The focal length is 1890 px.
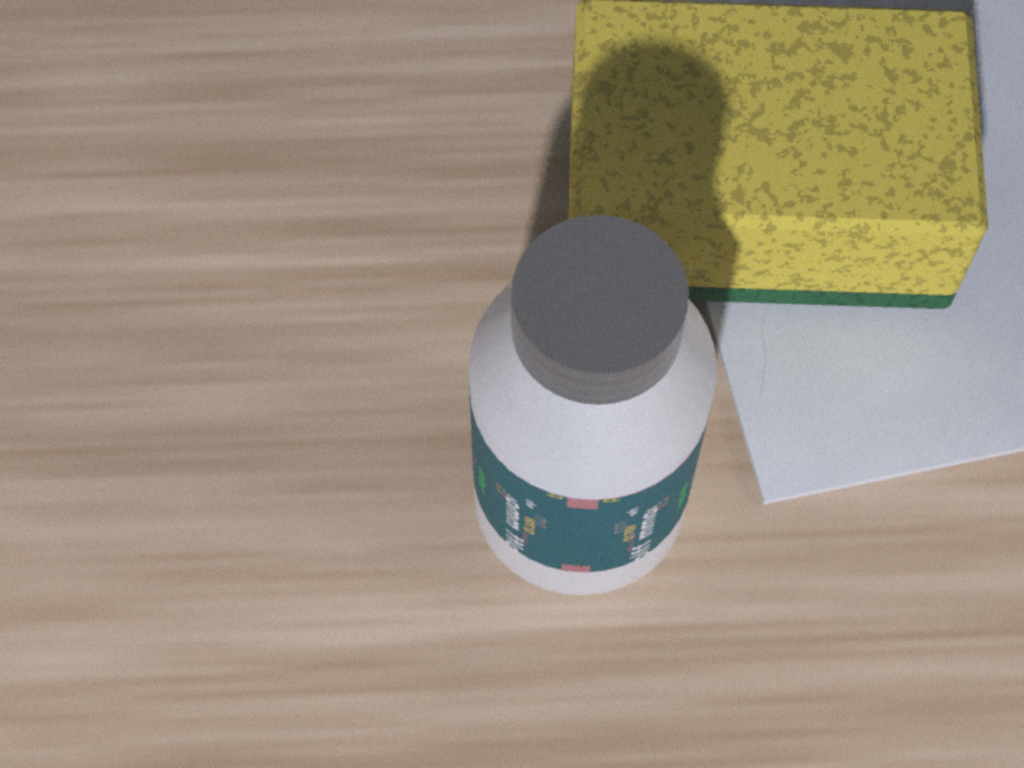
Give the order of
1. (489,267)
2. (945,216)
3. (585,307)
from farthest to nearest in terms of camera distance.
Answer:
(489,267) > (945,216) > (585,307)

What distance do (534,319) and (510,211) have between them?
12.1 cm

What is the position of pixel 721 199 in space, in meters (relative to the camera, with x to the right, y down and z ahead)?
(0.043, -0.038, 0.391)

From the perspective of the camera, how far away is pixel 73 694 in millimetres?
387

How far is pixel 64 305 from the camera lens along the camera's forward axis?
0.424 meters

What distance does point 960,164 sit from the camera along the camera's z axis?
39.4 cm

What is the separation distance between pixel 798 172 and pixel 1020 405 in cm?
7.3

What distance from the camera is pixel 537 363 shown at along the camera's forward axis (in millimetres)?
320

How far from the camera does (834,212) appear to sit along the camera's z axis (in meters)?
0.390

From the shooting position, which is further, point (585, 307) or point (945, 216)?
point (945, 216)

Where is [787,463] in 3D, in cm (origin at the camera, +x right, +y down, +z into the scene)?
(5.9, 1.7, 40.7)

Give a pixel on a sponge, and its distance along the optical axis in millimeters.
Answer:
[785, 145], 396 millimeters

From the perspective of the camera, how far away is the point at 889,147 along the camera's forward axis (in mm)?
396

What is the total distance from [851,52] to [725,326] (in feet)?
0.214

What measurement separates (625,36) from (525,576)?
11.8 cm

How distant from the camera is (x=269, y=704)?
0.387 m

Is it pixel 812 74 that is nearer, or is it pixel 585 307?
pixel 585 307

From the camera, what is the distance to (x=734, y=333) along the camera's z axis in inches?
16.51
